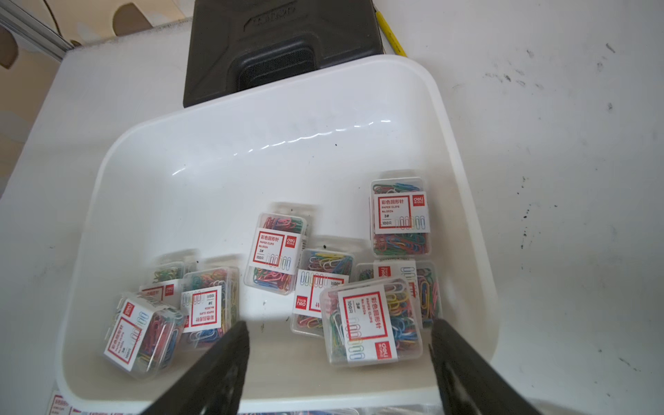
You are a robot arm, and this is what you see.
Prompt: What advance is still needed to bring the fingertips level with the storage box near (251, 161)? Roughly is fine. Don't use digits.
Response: two hundred eighteen millimetres

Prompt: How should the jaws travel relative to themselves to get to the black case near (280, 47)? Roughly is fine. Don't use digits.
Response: left sixty-six millimetres, up one hundred seventeen millimetres, forward two hundred forty millimetres

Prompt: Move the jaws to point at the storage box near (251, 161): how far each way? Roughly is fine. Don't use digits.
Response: left one hundred ten millimetres, up two millimetres

